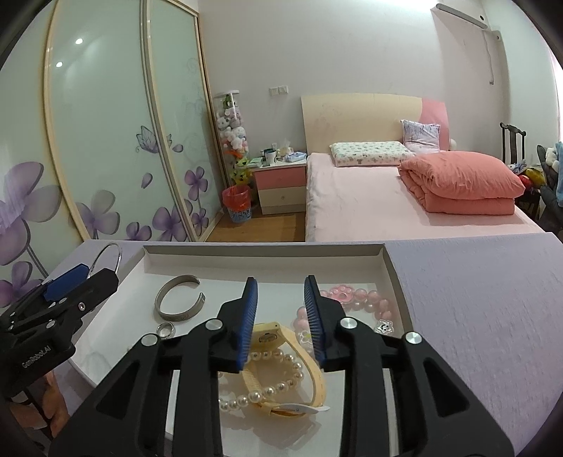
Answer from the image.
In camera coordinates, the spot at (137, 188) has a depth of 1069 mm.
Measured in 3D, the distance from the spot at (307, 264) to the spot at (118, 94) is 1370 mm.
The spot at (118, 94) has a depth from the camera of 794 mm.
The camera's distance to the spot at (359, 211) is greater than its distance to the spot at (153, 314) by 774 mm.
